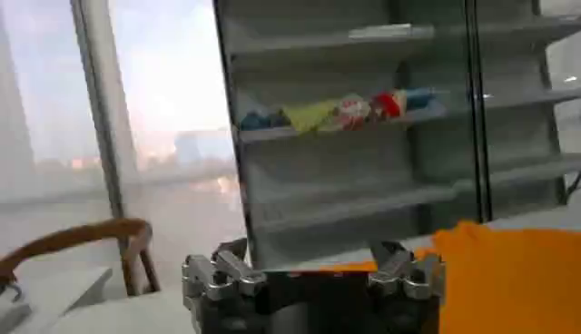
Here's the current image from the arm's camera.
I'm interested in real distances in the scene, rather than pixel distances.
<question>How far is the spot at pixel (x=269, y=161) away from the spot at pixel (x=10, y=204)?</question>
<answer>The distance of the spot at pixel (x=269, y=161) from the spot at pixel (x=10, y=204) is about 1.38 m.</answer>
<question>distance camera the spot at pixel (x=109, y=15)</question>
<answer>The spot at pixel (x=109, y=15) is at a depth of 1.53 m.</answer>
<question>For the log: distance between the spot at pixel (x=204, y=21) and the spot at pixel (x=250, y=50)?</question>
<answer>The 3D distance between the spot at pixel (x=204, y=21) and the spot at pixel (x=250, y=50) comes to 0.62 m.</answer>
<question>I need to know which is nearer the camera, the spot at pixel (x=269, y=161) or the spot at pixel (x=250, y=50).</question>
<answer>Looking at the spot at pixel (x=269, y=161) and the spot at pixel (x=250, y=50), what sits nearer the lens is the spot at pixel (x=250, y=50).</answer>
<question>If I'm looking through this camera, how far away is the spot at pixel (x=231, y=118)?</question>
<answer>The spot at pixel (x=231, y=118) has a depth from the camera of 1.51 m.</answer>
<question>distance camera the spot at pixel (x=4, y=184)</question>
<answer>From the viewpoint of this photo, the spot at pixel (x=4, y=184) is 1.54 m away.</answer>
